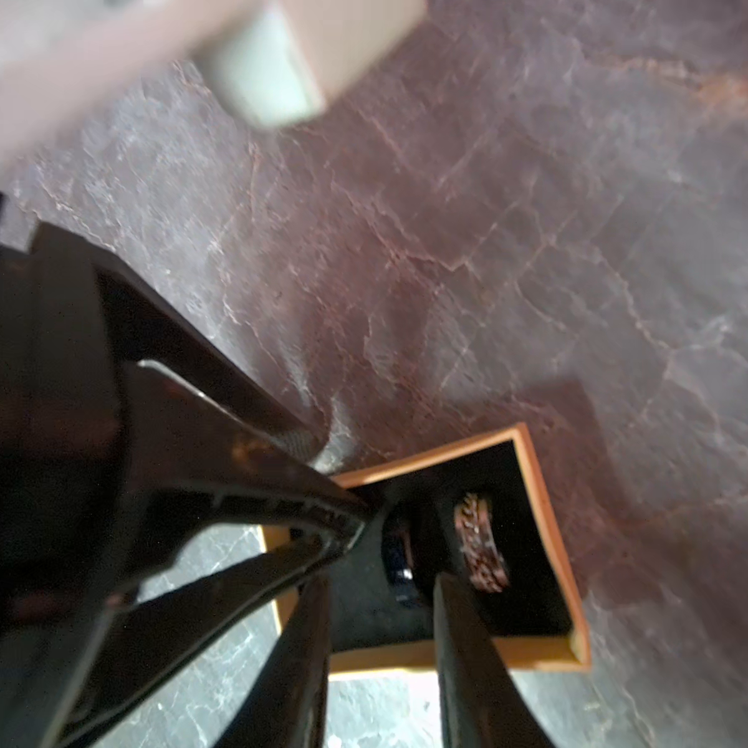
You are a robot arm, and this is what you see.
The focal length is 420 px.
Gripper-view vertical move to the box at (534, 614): down
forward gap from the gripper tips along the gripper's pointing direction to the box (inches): 0.2
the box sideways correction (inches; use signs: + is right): 1.5
